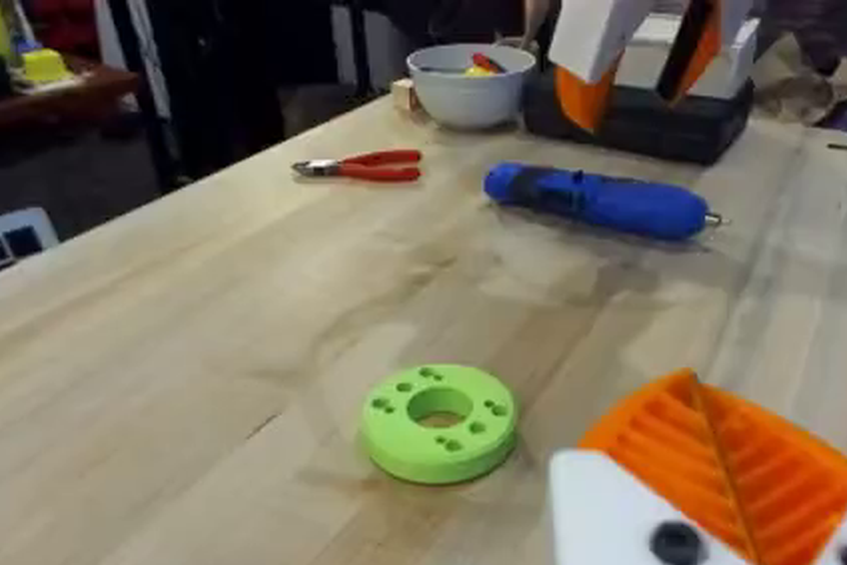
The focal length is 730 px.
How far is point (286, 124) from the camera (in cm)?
242.5
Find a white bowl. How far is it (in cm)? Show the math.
Pixel: (472, 82)
Edges: (414, 86), (520, 86)
Apparent size = 520 - 414 = 106 px
True size ≈ 12.2 cm
Depth = focal length · true size / apparent size = 730 · 12.2 / 106 = 84.0 cm
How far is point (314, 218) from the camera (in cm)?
67.0
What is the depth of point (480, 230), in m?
0.65
